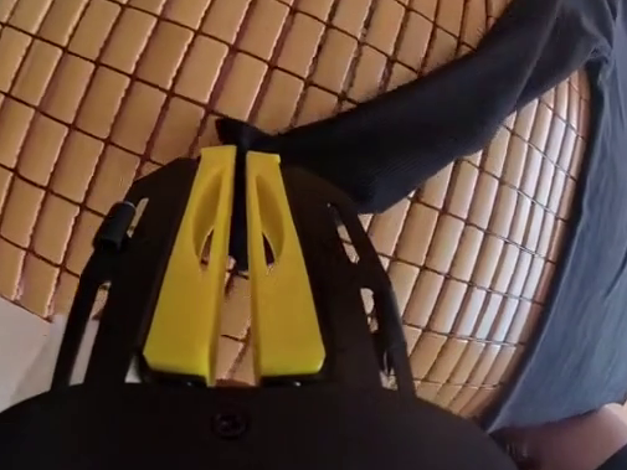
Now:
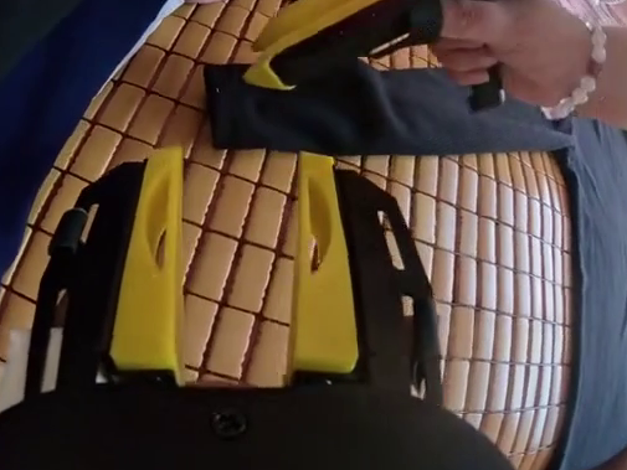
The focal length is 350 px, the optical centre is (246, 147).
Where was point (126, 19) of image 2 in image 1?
out of view
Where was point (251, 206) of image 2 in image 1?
[185, 54]
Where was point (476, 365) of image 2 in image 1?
[426, 274]
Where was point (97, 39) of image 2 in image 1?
out of view
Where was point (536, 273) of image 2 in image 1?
[528, 191]
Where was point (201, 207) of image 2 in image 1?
[130, 54]
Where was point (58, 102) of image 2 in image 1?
out of view
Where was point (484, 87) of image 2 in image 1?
moved
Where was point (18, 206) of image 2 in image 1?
out of view
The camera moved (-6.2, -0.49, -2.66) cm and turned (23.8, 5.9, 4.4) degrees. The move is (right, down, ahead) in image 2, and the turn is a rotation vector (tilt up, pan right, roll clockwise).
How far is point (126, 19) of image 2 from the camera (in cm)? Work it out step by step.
Same point in image 1: out of view, so can't triangulate
Depth by eye: about 17.7 cm
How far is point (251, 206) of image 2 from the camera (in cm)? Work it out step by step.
Same point in image 1: (185, 54)
Lens distortion: small
Corrected for the turn = (185, 54) rotated by (-23.8, -5.9, -4.4) degrees = (147, 208)
Parallax in x = 147 - 251 = -104 px
Pixels from centre = 147 - 246 = -99 px
Depth = (focal length * move right - pixels from centre * move ahead) / parallax = (350 * (-6.2) - (-99) * (-2.66)) / (-104) = (-2170 - 263.34) / (-104) = -2433.34 / (-104) = 23.4 cm
